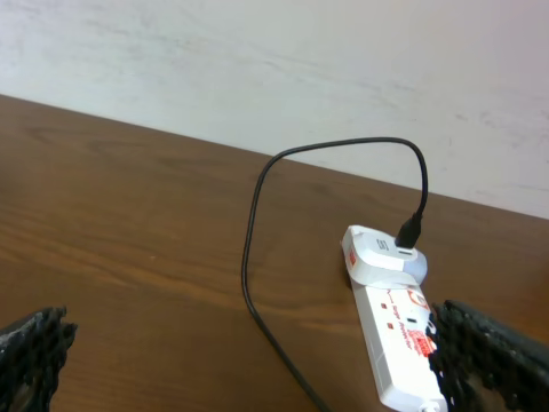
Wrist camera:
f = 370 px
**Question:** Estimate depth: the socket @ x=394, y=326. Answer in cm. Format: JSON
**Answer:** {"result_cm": 31.9}

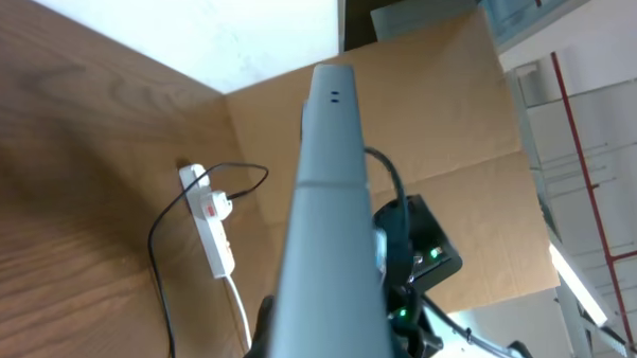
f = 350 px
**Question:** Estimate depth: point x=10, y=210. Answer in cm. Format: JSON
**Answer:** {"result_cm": 29.2}

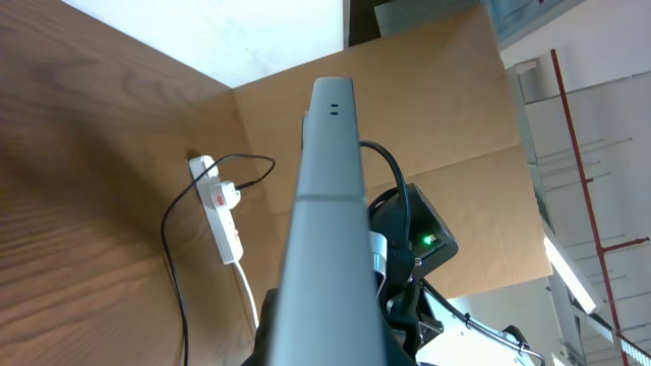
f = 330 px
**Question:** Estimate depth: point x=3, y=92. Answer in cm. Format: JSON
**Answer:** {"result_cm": 29.2}

